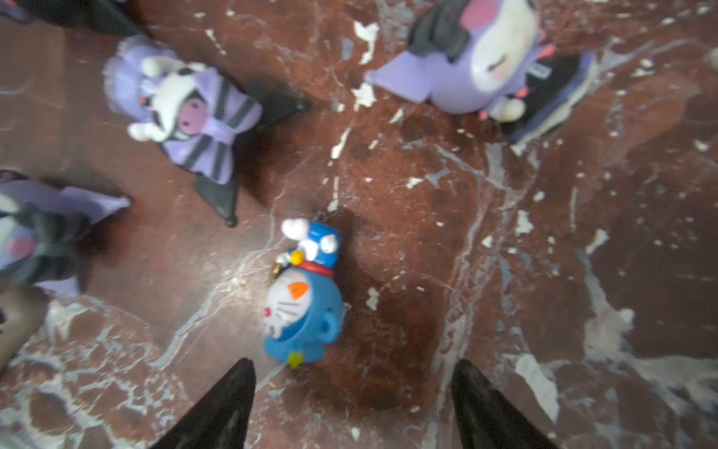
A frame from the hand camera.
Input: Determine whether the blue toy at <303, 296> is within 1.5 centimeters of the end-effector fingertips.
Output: No
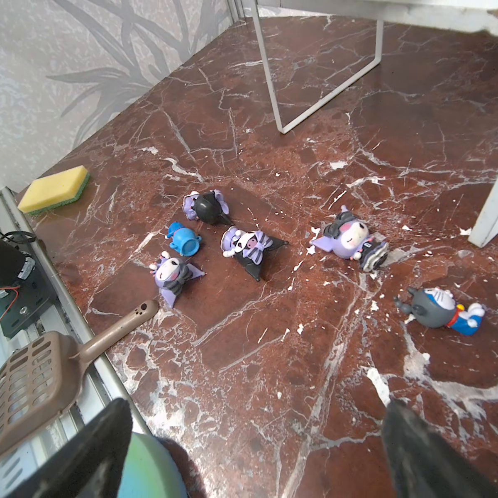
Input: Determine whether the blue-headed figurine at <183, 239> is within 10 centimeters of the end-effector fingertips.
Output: No
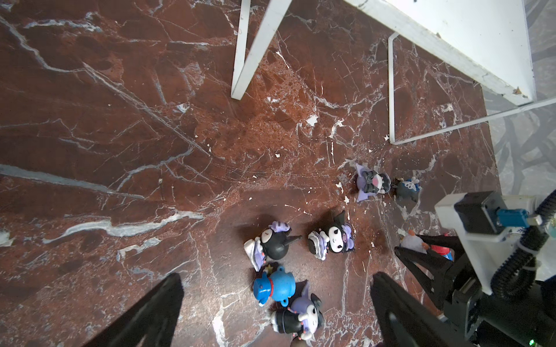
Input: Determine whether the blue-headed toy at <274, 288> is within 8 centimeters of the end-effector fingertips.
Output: No
